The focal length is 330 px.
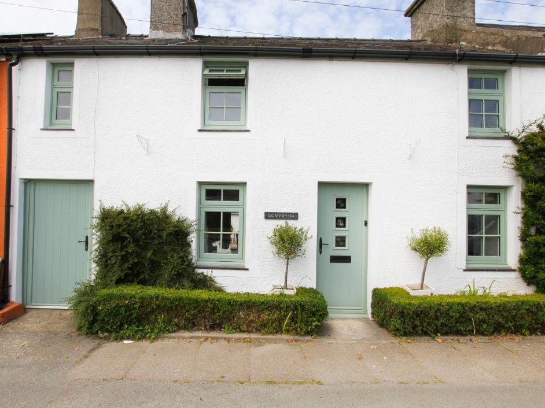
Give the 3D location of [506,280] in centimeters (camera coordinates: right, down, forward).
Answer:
(431, 141, 619)

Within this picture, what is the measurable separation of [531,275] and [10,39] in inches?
437

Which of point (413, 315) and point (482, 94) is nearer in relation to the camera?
point (413, 315)

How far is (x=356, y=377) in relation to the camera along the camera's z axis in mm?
4110

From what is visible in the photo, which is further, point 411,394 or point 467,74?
point 467,74

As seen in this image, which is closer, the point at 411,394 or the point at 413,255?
the point at 411,394

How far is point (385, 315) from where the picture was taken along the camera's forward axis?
5.54 metres

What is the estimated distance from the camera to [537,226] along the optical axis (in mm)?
6114

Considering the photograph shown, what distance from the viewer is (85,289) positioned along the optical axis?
5254 mm

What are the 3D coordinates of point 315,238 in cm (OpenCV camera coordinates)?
(77, 64, 603)

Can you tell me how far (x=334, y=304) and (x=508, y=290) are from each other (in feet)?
10.4

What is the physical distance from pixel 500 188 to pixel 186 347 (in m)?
6.33

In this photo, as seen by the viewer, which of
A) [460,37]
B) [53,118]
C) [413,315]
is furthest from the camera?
[460,37]

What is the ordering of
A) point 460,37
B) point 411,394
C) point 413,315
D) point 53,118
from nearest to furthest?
point 411,394
point 413,315
point 53,118
point 460,37

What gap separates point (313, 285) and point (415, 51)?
15.5ft

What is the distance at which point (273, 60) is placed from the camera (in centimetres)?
614

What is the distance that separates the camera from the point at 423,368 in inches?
172

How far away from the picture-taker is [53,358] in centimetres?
440

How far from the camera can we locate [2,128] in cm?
598

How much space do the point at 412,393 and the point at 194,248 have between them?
3984 millimetres

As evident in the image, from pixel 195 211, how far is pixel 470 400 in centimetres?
474

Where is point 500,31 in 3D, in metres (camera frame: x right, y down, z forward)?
(4.84, -3.68, 7.03)

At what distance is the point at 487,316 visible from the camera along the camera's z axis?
534 cm
